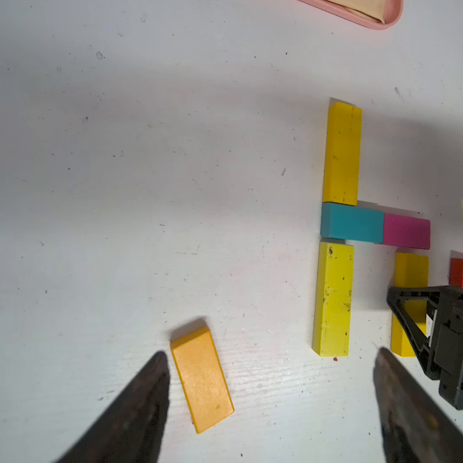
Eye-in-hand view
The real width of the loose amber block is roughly 2.8 centimetres.
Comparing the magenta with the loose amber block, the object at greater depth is the magenta.
